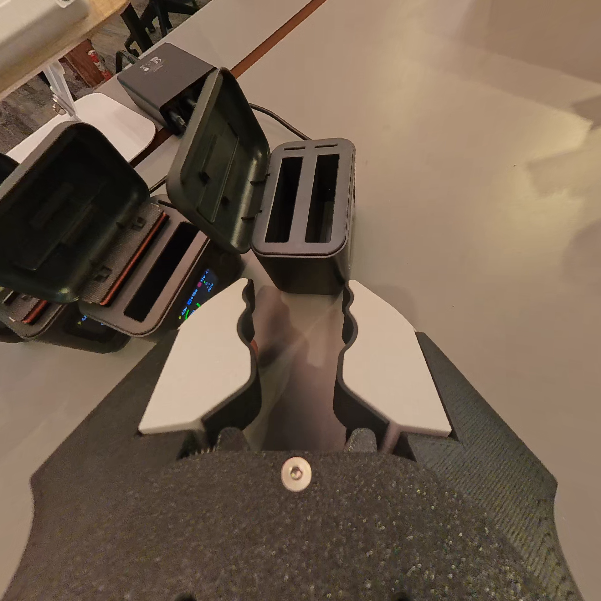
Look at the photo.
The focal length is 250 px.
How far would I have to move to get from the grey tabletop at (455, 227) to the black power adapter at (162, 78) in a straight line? 29.9 centimeters
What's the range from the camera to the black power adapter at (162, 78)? 24.4 centimeters
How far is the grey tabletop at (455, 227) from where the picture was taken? 15.9 centimeters
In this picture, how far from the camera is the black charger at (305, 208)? 12.5 centimeters
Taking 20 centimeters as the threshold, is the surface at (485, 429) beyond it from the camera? no
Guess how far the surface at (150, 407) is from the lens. 6.4 centimeters
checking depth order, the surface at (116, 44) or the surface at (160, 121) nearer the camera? the surface at (160, 121)
